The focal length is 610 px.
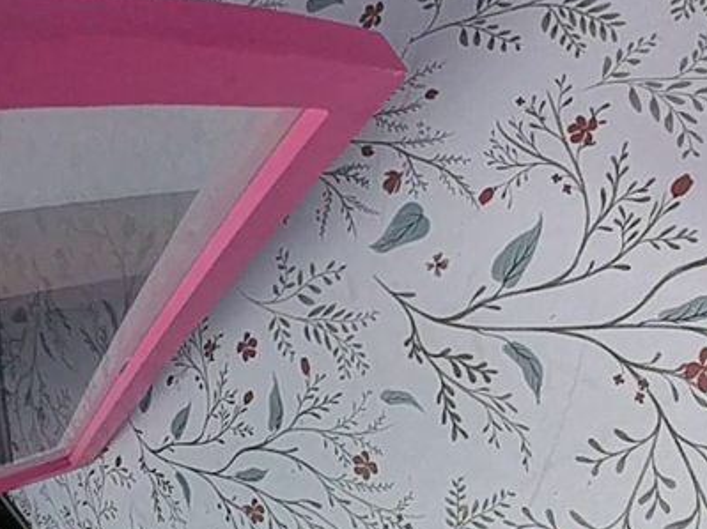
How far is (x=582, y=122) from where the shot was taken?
232mm

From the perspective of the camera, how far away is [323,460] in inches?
11.67

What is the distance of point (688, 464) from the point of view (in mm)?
187

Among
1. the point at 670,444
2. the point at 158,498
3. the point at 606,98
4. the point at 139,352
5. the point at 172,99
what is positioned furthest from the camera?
the point at 158,498

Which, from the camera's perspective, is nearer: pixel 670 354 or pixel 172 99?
pixel 172 99

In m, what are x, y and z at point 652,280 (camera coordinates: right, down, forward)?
(0.111, 0.004, 0.207)

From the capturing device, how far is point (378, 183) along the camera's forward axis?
0.974 feet

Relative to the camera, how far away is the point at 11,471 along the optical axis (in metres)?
0.336

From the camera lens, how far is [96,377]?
288 mm

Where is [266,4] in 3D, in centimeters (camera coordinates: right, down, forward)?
(-5.7, -17.5, 37.8)

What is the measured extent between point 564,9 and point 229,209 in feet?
0.555

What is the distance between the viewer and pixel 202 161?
0.185 meters

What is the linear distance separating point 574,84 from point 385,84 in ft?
0.332

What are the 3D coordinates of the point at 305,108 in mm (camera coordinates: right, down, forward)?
(-14, -47, 179)

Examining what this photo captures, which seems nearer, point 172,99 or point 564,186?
point 172,99

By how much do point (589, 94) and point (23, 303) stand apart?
237mm

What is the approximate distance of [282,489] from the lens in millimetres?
312

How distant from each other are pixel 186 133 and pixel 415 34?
16.7cm

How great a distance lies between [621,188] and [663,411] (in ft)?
0.283

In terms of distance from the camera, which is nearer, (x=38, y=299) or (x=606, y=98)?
(x=38, y=299)

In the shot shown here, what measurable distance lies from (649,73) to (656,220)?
0.061m

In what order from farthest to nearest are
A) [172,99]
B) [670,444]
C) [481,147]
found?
1. [481,147]
2. [670,444]
3. [172,99]

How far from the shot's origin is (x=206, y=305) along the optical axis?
269 millimetres
